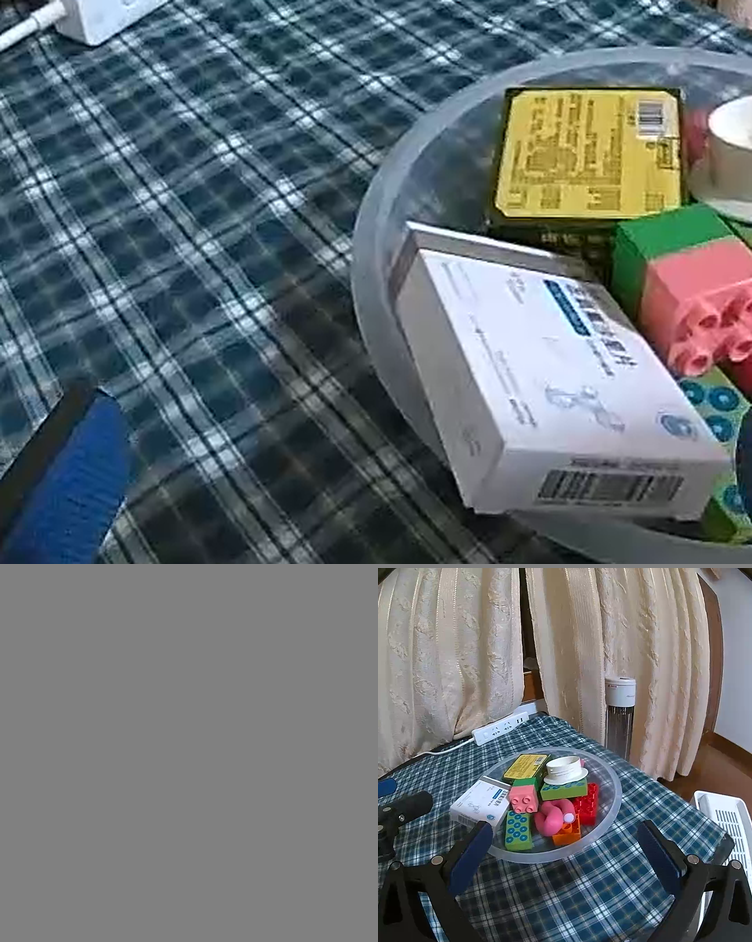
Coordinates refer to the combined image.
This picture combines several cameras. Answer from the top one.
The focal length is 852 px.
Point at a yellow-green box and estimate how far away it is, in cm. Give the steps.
Location: (586, 151)
Opposite edges: (493, 181), (684, 185)
Size in pixels = sqrt((684 - 493)**2 + (185 - 181)**2) = 191 px
True size ~ 6.2 cm
Distance from the camera = focal length * true size / size in pixels = 852 * 6.2 / 191 = 27.7 cm
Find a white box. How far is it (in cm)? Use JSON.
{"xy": [538, 401], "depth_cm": 18.3}
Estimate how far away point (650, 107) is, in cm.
28.8
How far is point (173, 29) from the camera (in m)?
0.420
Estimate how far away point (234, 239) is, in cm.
30.3
